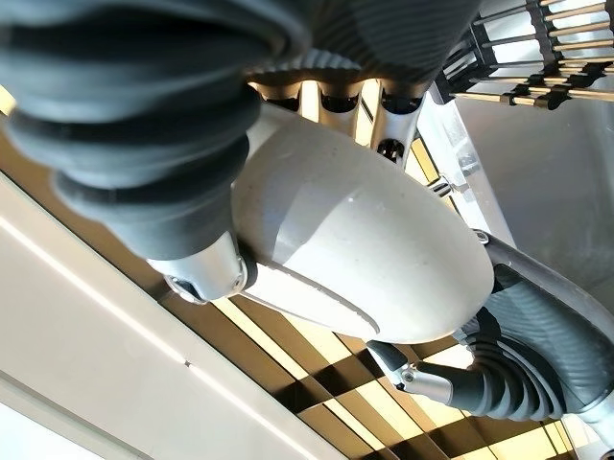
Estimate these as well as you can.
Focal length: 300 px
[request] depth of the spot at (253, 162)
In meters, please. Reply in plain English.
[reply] The spot at (253, 162) lies at roughly 0.106 meters from the camera.
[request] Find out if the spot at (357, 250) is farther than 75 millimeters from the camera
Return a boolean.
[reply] True
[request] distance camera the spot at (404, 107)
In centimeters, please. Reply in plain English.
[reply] From the viewpoint of this photo, the spot at (404, 107) is 11.1 centimeters away.
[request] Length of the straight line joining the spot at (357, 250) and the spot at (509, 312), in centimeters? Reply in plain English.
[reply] From the spot at (357, 250) to the spot at (509, 312) it is 16.4 centimeters.
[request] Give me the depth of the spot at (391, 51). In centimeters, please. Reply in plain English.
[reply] The depth of the spot at (391, 51) is 8.0 centimeters.
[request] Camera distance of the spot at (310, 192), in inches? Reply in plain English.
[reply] The depth of the spot at (310, 192) is 4.1 inches.
